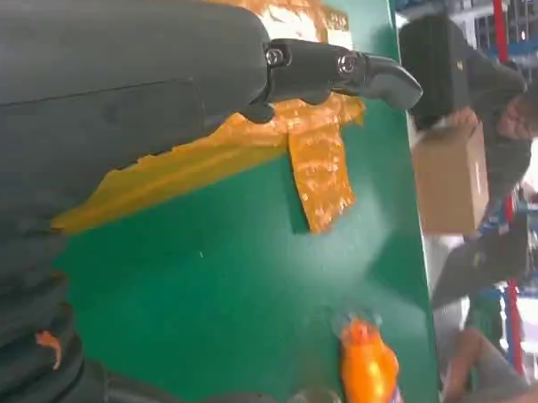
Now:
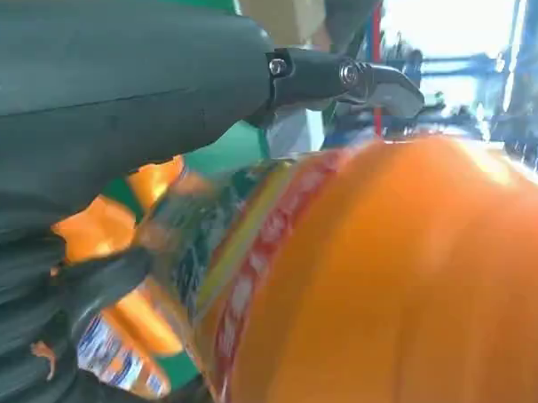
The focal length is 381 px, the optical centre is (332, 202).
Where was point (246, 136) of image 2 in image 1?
[417, 318]
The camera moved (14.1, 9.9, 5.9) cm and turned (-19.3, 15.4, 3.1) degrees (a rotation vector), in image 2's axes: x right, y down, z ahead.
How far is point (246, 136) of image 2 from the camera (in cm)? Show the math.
Match in image 1: (417, 318)
Lens distortion: small
With the camera's turn undone = (417, 318) rotated by (19.3, -15.4, -3.1) degrees = (313, 183)
Disparity in x = 313 - 246 = 67 px
Pixels from centre = 313 - 332 = -19 px
Depth = (focal length * move right - pixels from centre * move ahead) / disparity = (381 * 14.1 - (-19) * 5.9) / 67 = (5372.1 - (-112.1)) / 67 = 5484.2 / 67 = 81.9 cm
